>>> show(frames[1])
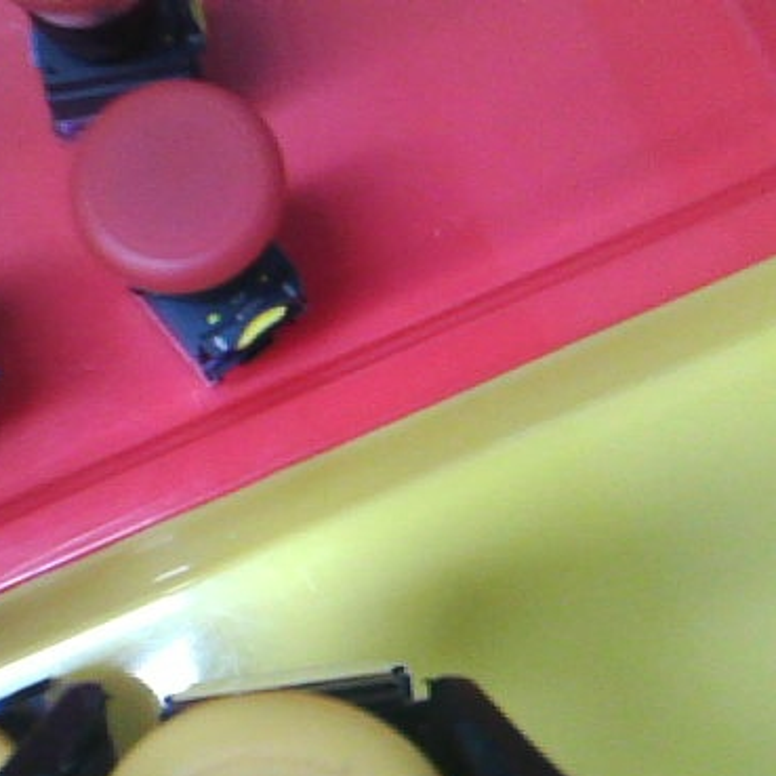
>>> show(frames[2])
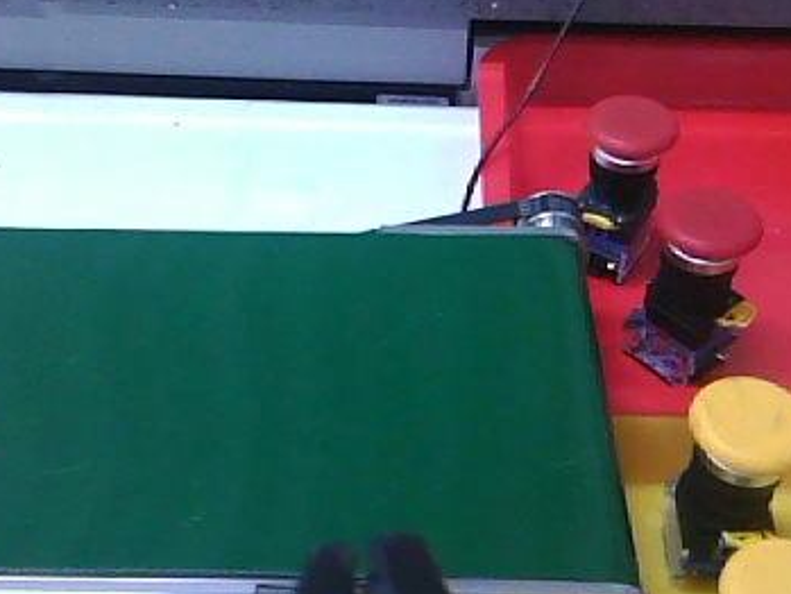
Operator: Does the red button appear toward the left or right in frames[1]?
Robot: left
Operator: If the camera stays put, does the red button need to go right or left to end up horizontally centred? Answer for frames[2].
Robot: left
